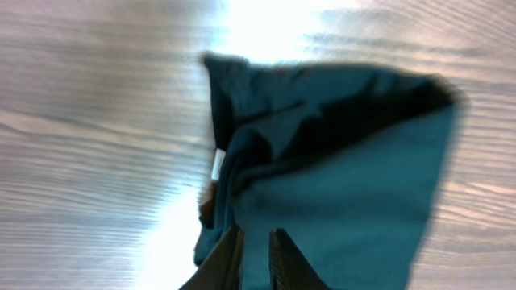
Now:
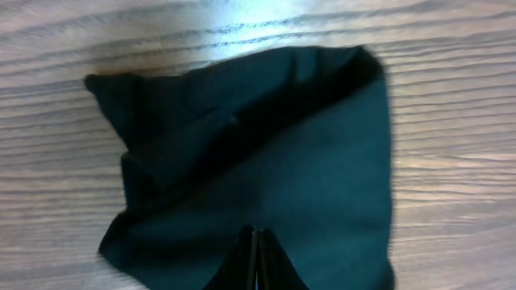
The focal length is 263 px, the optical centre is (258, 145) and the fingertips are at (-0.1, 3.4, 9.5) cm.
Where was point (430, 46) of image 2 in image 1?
[467, 85]
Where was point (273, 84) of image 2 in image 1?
[353, 92]
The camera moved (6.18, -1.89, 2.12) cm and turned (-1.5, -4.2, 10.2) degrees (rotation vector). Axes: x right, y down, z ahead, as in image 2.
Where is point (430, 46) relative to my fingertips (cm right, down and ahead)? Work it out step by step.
In image 1: (467, 85)
Lens distortion: small
Without the rotation = (467, 85) rotated by (1.5, 4.2, -10.2) degrees = (486, 33)
Parallax in x = 486 - 430 = 56 px
Pixels from centre = 486 - 258 = 228 px
Depth = (focal length * move right - pixels from centre * move ahead) / parallax = (263 * 6.18 - 228 * 2.12) / 56 = (1625.34 - 483.36) / 56 = 1141.98 / 56 = 20.4 cm
Right of the camera ≈ 13.5 cm
Down from the camera ≈ -7.9 cm
Offset = (right, down, depth) - fingertips = (13.5, -7.9, 20.4) - (-0.1, 3.4, 9.5) = (13.6, -11.3, 10.9) cm
Between the fingers? no
